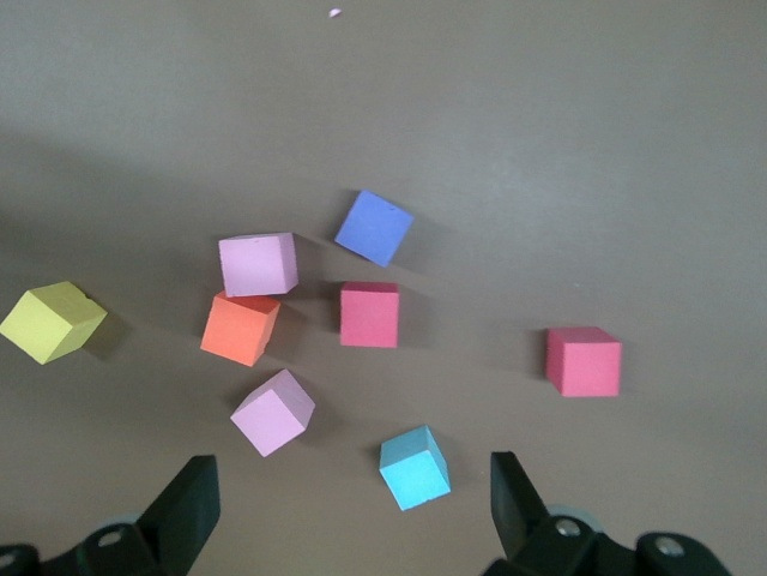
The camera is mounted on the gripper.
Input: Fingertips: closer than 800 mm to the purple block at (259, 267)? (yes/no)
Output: yes
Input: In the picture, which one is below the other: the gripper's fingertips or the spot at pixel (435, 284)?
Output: In the picture, the gripper's fingertips are below the spot at pixel (435, 284).
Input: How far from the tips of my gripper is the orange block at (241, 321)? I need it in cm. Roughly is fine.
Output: The orange block at (241, 321) is 35 cm away.
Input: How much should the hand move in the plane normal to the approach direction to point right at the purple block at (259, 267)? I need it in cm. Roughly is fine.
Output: Shift 12 cm to the left and 5 cm up.
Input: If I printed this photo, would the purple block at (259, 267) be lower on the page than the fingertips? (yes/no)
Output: No.
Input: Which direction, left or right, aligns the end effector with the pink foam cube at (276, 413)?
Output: Left, that's it.
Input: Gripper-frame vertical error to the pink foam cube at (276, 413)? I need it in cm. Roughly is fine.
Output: The gripper should go 11 cm down.
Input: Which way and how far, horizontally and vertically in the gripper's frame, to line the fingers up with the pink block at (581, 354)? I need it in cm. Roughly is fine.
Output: The sideways and vertical offset from the gripper's axis to the pink block at (581, 354) is 22 cm to the right and 4 cm down.
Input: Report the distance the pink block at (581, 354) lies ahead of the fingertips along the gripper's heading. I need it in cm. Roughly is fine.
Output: Approximately 31 cm.
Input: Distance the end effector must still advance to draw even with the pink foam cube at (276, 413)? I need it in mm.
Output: 327 mm or so.
